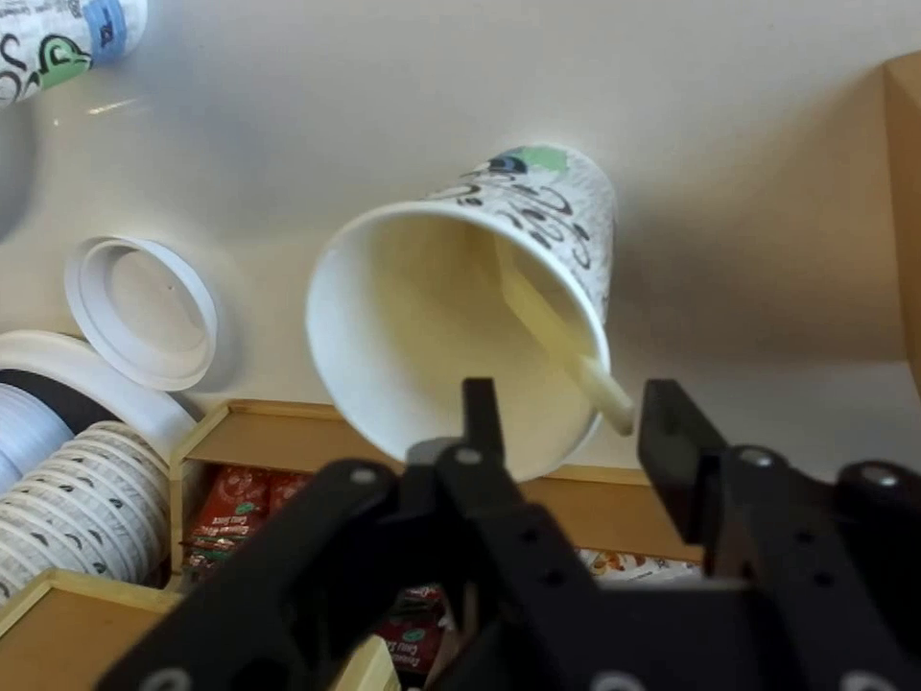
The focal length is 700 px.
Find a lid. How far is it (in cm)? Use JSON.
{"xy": [134, 291], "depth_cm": 39.0}
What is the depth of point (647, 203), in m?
0.268
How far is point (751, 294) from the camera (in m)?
0.272
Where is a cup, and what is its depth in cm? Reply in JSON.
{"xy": [416, 327], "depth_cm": 24.5}
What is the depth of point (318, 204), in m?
0.321
